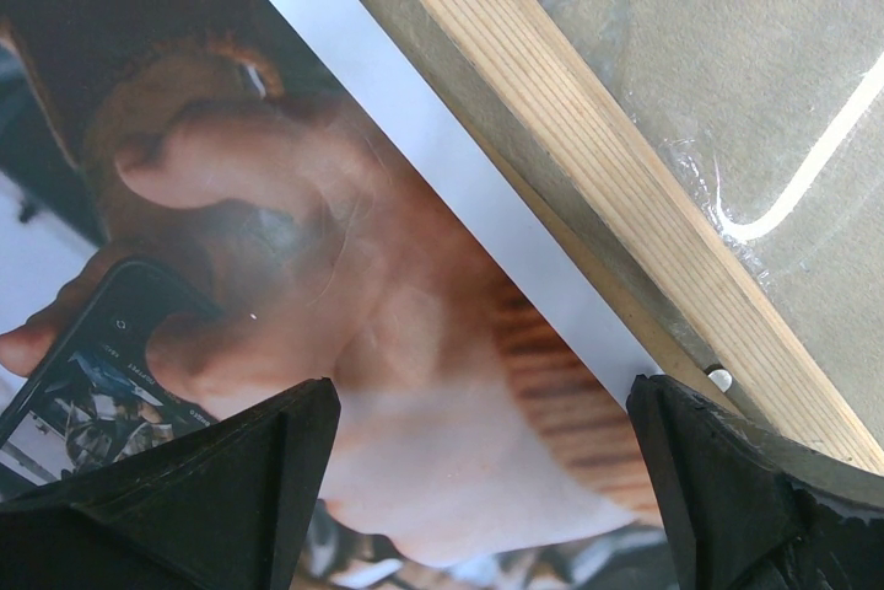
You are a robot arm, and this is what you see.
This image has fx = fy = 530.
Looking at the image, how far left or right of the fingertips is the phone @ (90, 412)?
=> The lateral offset of the phone @ (90, 412) from the gripper fingertips is 5 inches left.
